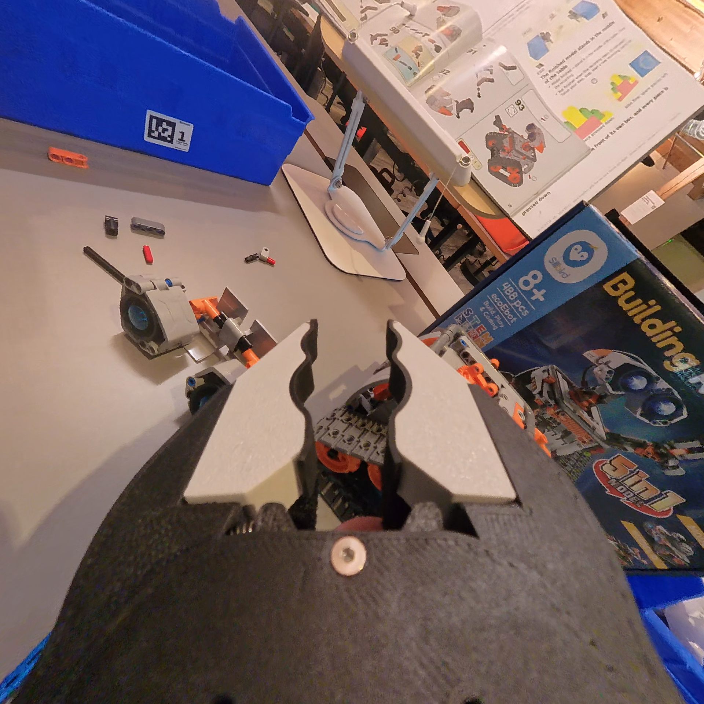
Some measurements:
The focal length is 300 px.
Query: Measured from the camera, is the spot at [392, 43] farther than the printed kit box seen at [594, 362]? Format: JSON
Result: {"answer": true}
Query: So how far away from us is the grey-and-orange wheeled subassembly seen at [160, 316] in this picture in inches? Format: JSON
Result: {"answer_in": 7.2}
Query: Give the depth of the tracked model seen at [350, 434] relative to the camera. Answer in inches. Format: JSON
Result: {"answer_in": 7.8}
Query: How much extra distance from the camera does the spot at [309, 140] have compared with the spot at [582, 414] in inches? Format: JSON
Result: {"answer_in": 11.6}
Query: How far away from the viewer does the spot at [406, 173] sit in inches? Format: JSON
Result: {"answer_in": 72.4}
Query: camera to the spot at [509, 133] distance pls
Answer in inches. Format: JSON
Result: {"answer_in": 13.2}
